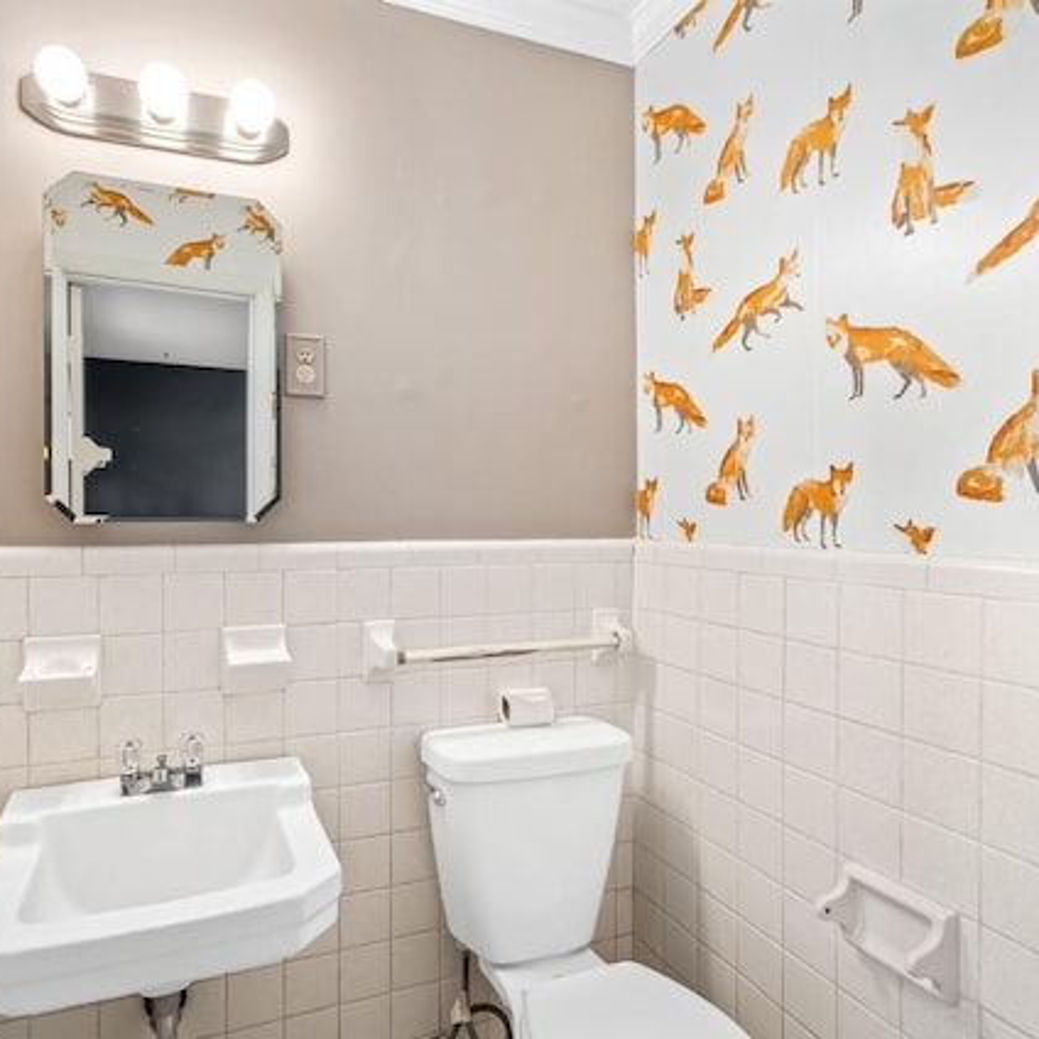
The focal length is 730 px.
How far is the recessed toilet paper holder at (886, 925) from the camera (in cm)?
113.6
